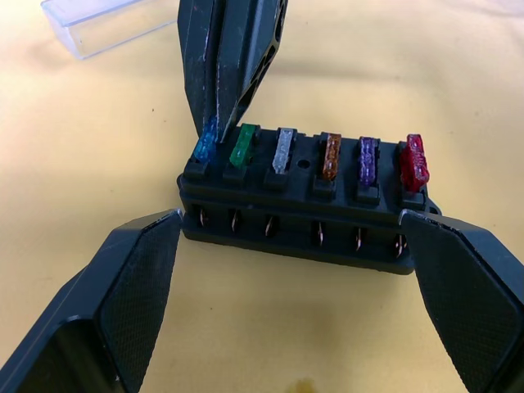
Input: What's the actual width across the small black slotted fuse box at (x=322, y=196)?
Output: 1.9 inches
